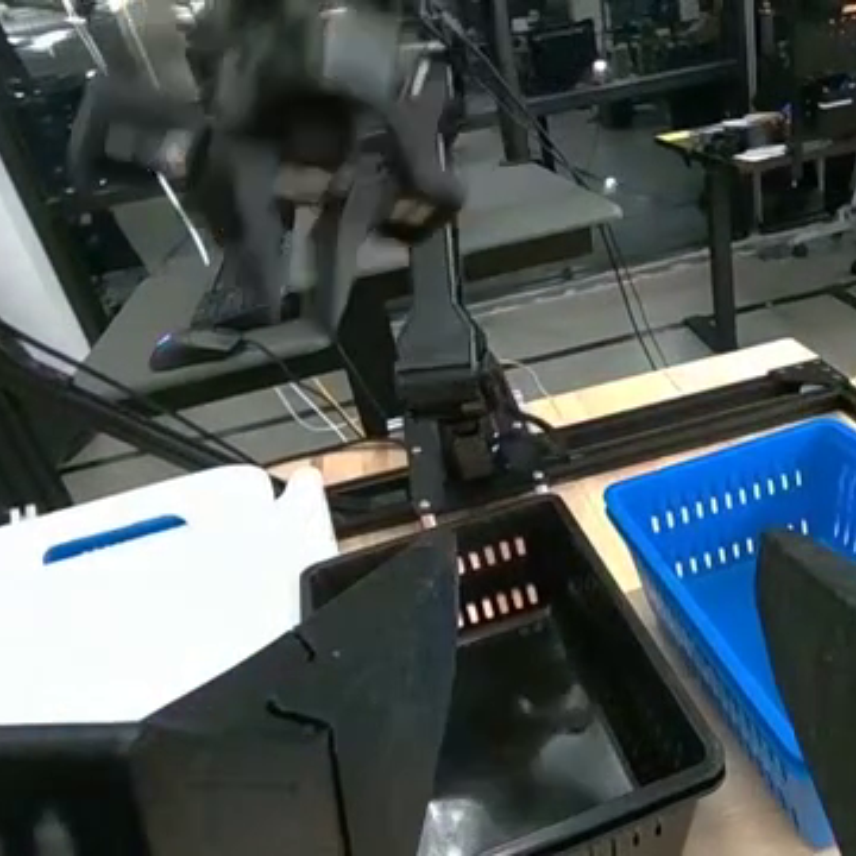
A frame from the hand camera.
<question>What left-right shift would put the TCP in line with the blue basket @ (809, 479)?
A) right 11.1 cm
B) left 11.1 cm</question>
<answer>A) right 11.1 cm</answer>
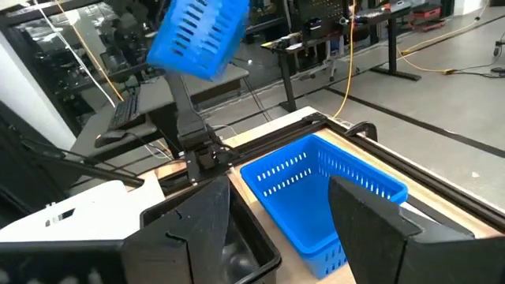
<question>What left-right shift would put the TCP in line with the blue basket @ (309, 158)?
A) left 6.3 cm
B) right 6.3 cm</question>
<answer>B) right 6.3 cm</answer>
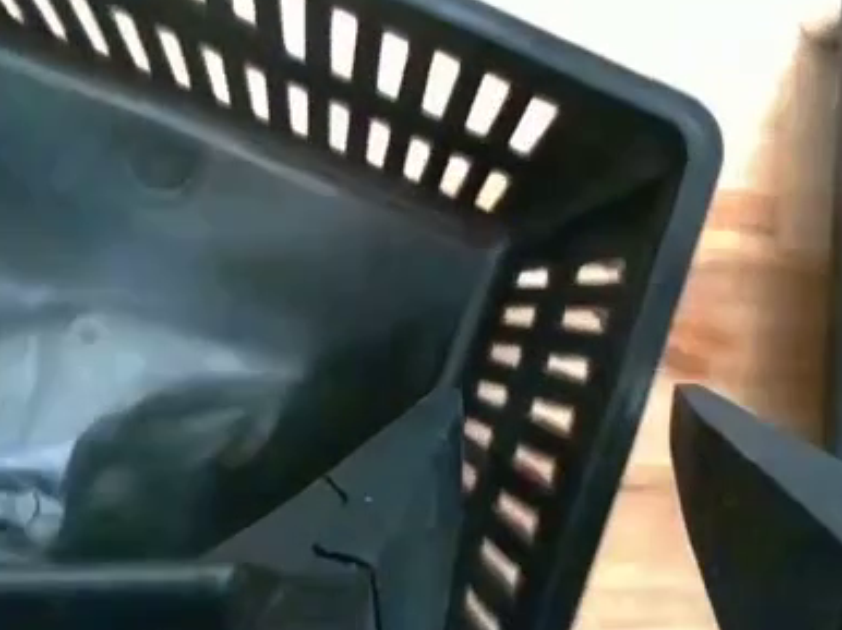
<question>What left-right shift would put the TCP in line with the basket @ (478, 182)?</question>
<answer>left 1.6 cm</answer>
